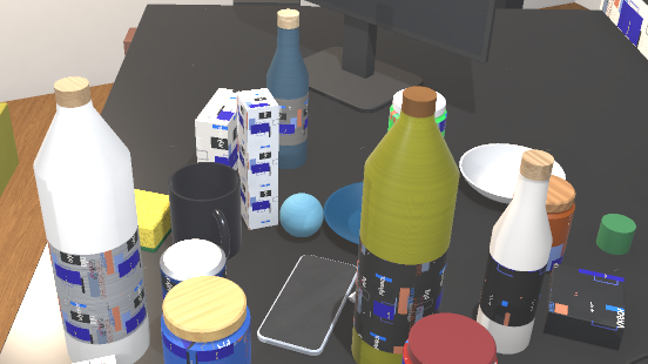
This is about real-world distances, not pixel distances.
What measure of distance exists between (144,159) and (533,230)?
61.8cm

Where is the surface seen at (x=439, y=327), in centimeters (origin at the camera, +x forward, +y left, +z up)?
(74.8, -10.8, -13.5)

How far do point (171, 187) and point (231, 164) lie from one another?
0.17 metres

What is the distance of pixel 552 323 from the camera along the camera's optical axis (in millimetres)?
888

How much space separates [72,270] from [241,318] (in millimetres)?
184

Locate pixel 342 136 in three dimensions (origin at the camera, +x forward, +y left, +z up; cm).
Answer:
(125.3, -2.9, 7.1)

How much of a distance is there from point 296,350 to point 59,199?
305 mm

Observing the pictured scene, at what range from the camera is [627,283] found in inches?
38.46

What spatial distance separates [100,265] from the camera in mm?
752

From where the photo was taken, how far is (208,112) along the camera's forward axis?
3.638 feet

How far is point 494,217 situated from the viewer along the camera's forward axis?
1082 mm

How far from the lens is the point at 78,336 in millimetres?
803

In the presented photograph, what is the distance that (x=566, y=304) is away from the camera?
0.89 metres

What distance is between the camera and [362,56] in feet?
4.57

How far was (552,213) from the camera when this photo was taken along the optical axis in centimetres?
93.8

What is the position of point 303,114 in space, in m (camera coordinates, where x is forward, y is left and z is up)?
(1.130, 0.029, 0.096)
